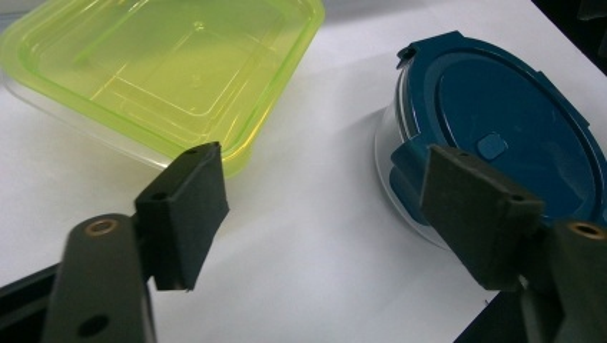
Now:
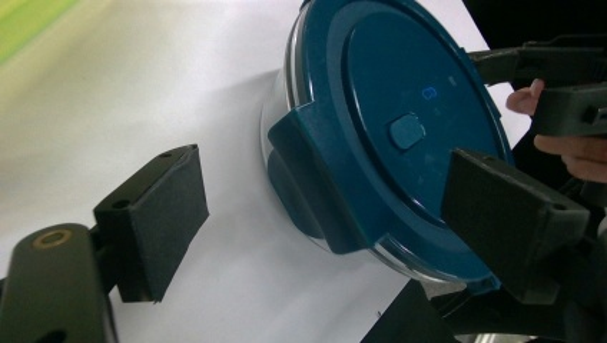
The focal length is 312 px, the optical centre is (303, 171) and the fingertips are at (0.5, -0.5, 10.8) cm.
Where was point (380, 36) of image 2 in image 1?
[464, 79]
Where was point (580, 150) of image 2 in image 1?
out of view
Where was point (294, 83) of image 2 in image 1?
[404, 122]
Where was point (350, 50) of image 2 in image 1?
[440, 92]
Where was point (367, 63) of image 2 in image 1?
[456, 101]
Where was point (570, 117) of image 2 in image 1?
out of view
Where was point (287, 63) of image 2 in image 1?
[397, 108]
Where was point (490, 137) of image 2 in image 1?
[578, 145]
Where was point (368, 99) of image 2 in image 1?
[458, 126]
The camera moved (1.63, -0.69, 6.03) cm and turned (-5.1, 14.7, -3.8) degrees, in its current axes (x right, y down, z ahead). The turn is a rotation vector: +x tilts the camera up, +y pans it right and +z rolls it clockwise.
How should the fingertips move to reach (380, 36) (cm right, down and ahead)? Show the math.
Same point in image 1: (464, 79)
Lens distortion: small
Corrected for the turn = (464, 79) rotated by (5.1, -14.7, 3.8) degrees = (382, 66)
Shift in y = 66 − 36 = 30 px
Pixels from centre = 66 − 171 = -105 px
Depth = (focal length × move down − pixels from centre × move ahead) / shift = (312 × (-0.69) − (-105) × 6.03) / 30 = (-215.28 − (-633.15)) / 30 = 417.87 / 30 = 13.9 cm
Right of the camera = (x − centre x) × depth / focal length = (380 − 303) × 13.9 / 312 = 3.4 cm
Down from the camera = (y − centre y) × depth / focal length = (36 − 171) × 13.9 / 312 = -6.0 cm
Offset = (right, down, depth) − fingertips = (3.4, -6.0, 13.9) − (0.5, -0.5, 10.8) = (2.9, -5.5, 3.1) cm
Is that point where the fingertips would close? no
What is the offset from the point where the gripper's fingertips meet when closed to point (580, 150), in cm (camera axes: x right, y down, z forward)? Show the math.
Same point in image 1: out of view, so can't triangulate
Depth ≈ 19.9 cm
Right of the camera ≈ 17.9 cm
Down from the camera ≈ -1.4 cm
Offset = (right, down, depth) − fingertips = (17.9, -1.4, 19.9) − (0.5, -0.5, 10.8) = (17.4, -0.9, 9.1) cm
Is that point where the fingertips would close? no
